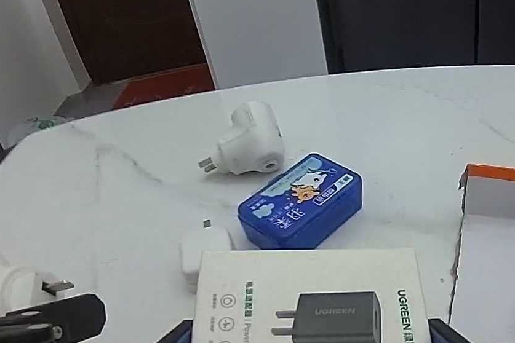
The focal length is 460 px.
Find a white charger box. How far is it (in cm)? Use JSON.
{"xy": [304, 341], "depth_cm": 12.3}
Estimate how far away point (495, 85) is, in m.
0.49
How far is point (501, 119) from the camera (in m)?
0.44
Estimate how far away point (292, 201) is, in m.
0.35
